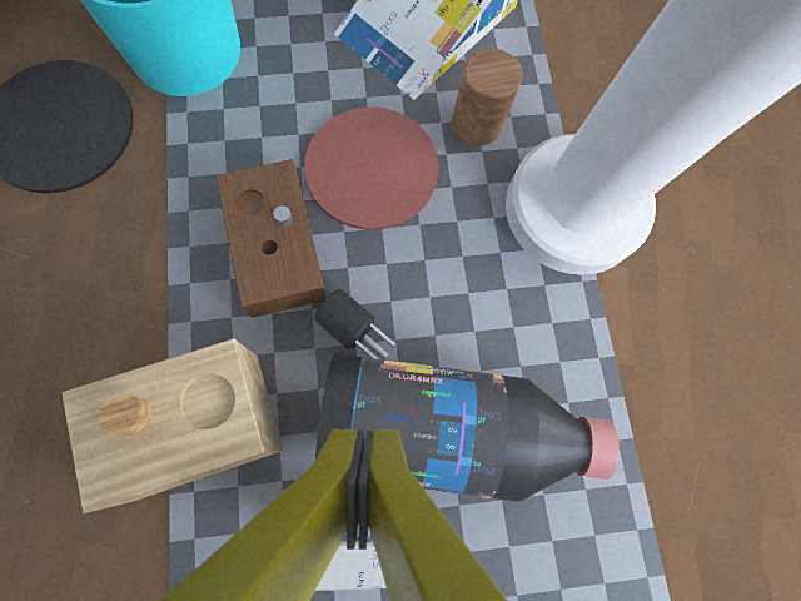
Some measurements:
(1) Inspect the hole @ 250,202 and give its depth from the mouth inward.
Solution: about 0.3 centimeters
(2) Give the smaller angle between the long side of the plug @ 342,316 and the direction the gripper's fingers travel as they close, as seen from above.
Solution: about 40°
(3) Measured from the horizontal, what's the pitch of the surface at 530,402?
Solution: about 32°
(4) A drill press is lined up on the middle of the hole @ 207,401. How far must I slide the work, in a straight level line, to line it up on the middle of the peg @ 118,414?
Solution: about 3.5 centimeters
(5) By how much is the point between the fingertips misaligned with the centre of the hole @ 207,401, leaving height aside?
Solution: about 8.0 centimeters
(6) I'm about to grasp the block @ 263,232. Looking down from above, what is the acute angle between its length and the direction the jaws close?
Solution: about 75°
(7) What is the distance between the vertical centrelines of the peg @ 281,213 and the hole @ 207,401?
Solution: about 10.9 centimeters
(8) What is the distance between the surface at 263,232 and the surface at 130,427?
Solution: about 12.6 centimeters
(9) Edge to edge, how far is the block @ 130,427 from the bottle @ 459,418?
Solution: about 2.4 centimeters
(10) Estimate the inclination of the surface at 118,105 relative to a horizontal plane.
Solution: about 0°
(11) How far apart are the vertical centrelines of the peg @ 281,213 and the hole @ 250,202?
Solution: about 2.3 centimeters
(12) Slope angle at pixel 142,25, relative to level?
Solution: about 87°
